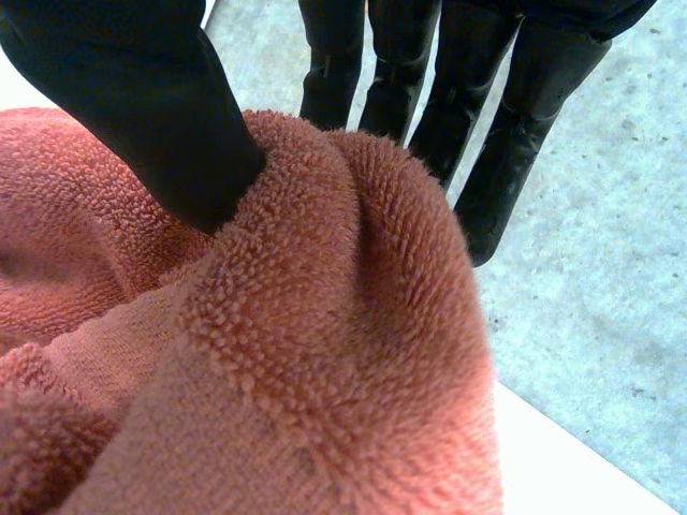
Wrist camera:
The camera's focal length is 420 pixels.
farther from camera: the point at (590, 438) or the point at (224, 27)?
The point at (224, 27).
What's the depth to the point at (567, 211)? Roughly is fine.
About 598mm.
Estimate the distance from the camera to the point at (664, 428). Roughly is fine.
About 559mm.
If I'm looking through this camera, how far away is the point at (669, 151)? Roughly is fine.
About 543mm.
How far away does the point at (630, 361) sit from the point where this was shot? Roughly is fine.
About 573mm.
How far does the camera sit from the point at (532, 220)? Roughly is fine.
About 619mm.
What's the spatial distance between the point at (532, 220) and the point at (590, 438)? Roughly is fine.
About 322mm.
